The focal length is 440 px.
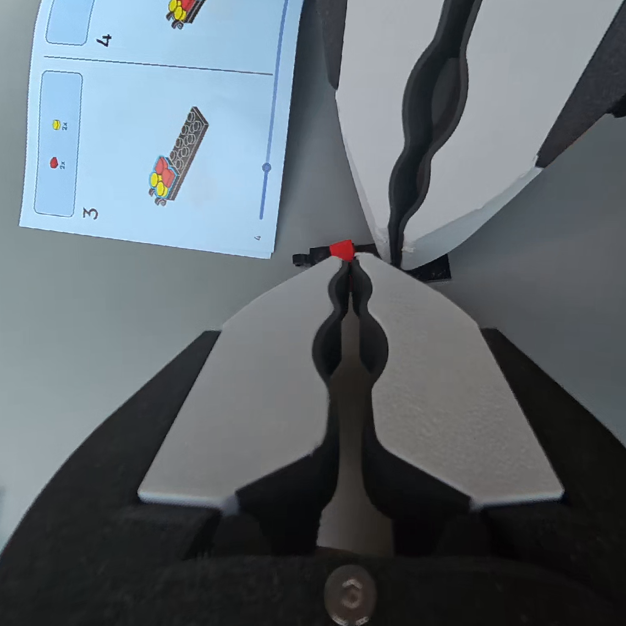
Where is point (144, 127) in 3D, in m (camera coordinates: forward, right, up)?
(0.170, -0.062, 0.070)

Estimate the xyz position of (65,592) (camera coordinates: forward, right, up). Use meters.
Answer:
(0.058, -0.029, -0.033)

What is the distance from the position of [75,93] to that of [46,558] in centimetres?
17.0

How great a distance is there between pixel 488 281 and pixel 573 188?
0.048 m

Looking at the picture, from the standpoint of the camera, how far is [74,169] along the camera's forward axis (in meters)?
0.177

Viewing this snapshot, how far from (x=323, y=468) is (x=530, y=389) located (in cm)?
4.0

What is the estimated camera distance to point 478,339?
90 mm

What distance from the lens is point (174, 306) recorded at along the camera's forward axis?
0.168m

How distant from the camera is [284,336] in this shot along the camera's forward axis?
0.308 ft

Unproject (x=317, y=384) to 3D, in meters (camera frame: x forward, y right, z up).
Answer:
(0.082, 0.001, -0.013)

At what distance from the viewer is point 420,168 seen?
0.461 ft

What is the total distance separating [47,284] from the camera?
178 millimetres

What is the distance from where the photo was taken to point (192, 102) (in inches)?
6.49

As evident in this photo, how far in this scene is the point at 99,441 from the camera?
76 mm

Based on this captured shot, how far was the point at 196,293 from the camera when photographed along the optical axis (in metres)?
0.168
